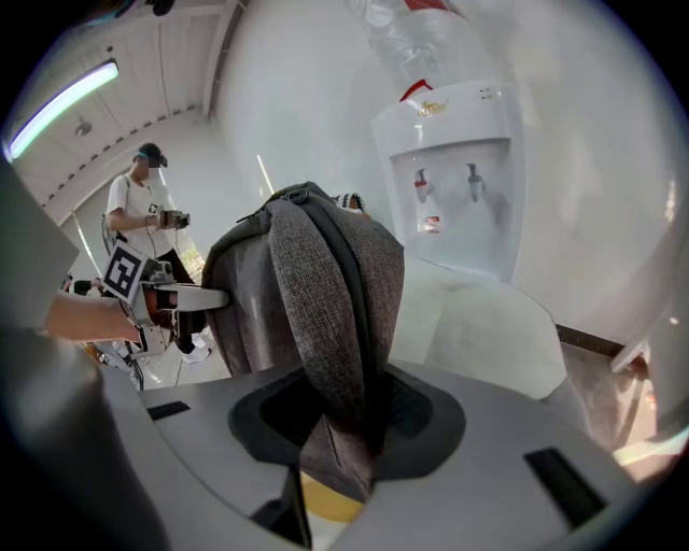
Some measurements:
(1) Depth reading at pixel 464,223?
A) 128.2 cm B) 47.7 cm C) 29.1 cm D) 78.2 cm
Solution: C
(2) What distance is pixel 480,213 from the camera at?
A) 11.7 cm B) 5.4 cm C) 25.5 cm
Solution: C
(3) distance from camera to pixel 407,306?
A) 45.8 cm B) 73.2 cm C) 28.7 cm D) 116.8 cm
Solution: C
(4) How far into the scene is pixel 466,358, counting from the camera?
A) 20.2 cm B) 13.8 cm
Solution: A
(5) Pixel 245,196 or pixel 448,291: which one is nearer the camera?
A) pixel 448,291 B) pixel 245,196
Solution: A
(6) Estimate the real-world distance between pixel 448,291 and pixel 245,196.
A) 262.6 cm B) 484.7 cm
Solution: A
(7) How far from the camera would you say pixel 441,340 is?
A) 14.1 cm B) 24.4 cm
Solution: B
